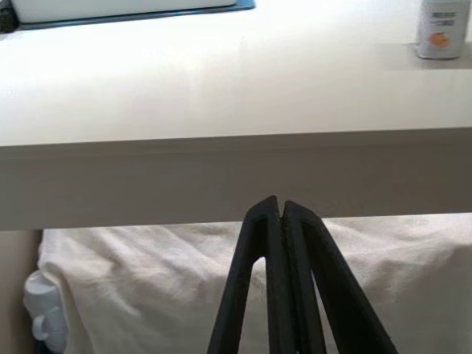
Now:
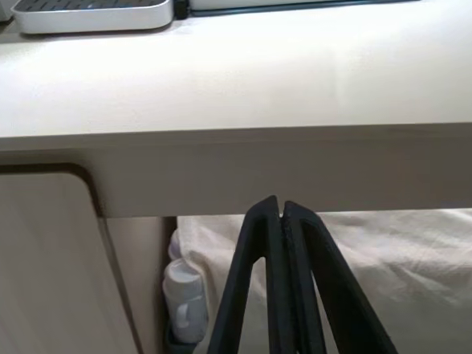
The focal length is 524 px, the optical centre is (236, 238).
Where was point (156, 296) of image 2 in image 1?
[15, 308]
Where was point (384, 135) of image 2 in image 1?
[142, 150]
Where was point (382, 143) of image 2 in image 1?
[143, 158]
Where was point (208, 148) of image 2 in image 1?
out of view
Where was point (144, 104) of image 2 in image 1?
out of view
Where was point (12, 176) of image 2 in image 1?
out of view
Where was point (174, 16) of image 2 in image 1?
out of view
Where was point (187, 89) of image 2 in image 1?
out of view
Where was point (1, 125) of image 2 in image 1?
out of view
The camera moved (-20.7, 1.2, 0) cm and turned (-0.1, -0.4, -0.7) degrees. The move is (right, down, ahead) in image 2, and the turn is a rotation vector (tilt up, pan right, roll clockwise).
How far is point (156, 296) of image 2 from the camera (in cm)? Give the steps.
In image 1: (15, 308)
Lens distortion: small
Corrected for the turn = (15, 308) rotated by (0.1, 0.4, 0.7) degrees = (19, 304)
Disparity in x = 19 - 156 = -137 px
Pixels from centre = 19 - 236 = -217 px
Depth = (focal length × move right - pixels from centre × move ahead) / disparity = (524 × (-20.7) - (-217) × 0) / (-137) = (-10846.8 - 0) / (-137) = -10846.8 / (-137) = 79.2 cm
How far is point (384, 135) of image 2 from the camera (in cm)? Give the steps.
In image 1: (142, 150)
Lens distortion: small
Corrected for the turn = (142, 150) rotated by (0.1, 0.4, 0.7) degrees = (147, 148)
Disparity in x = 147 - 384 = -237 px
Pixels from centre = 147 - 236 = -89 px
Depth = (focal length × move right - pixels from centre × move ahead) / disparity = (524 × (-20.7) - (-89) × 0) / (-237) = (-10846.8 - 0) / (-237) = -10846.8 / (-237) = 45.8 cm
